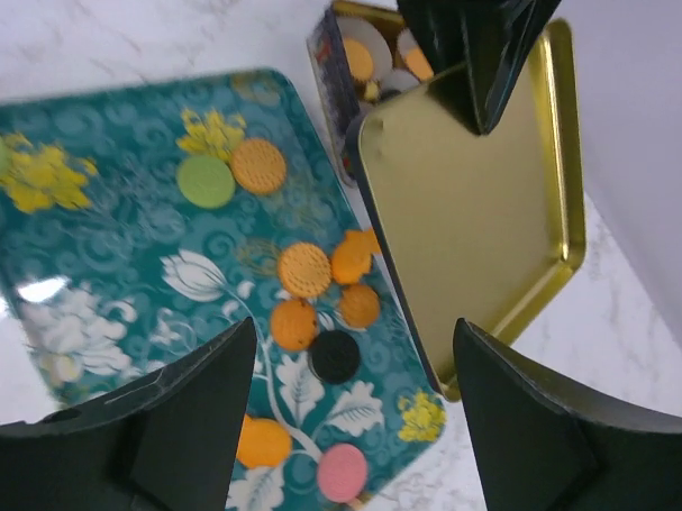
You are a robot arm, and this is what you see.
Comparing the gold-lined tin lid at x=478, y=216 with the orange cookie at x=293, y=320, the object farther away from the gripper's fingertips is the orange cookie.
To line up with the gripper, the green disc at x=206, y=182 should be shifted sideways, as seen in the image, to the right.
